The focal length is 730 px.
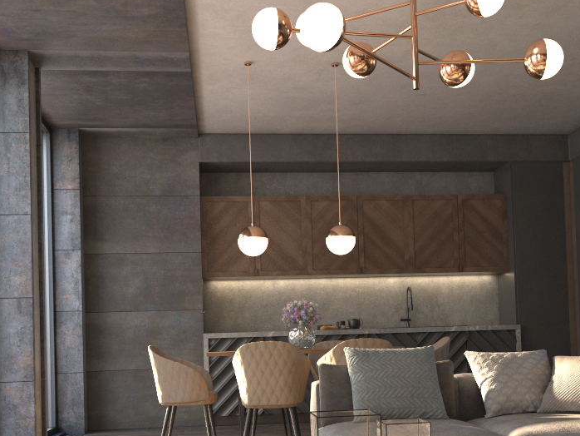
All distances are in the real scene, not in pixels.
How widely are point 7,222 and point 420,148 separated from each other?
14.7 feet

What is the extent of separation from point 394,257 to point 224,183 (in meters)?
2.06

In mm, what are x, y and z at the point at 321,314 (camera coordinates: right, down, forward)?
(360, 1087, 8201)

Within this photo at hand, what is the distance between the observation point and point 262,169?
27.1ft

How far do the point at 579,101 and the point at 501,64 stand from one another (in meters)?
1.43

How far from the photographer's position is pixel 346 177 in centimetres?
850

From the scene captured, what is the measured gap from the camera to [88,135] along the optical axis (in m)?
7.72

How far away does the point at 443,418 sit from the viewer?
3.82 meters

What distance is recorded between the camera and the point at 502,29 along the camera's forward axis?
5572 mm

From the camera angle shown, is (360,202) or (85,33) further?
(360,202)

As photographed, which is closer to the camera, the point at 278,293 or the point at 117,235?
the point at 117,235

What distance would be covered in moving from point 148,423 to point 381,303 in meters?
2.90

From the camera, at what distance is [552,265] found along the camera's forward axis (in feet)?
26.3

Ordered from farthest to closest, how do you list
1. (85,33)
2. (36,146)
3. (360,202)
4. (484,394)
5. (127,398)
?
(360,202) → (127,398) → (36,146) → (85,33) → (484,394)

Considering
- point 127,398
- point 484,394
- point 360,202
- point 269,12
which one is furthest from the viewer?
point 360,202

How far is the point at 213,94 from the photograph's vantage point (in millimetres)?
6771

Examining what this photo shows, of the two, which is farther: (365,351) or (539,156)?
(539,156)

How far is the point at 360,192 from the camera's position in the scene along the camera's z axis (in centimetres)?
849

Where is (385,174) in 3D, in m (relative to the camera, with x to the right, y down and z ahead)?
(1.09, -0.49, 8.56)

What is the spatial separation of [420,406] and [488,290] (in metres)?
4.88

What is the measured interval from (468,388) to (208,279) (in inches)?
171

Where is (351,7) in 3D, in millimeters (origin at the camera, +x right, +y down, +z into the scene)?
(412, -1396, 5166)

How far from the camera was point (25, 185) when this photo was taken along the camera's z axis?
5.43 m
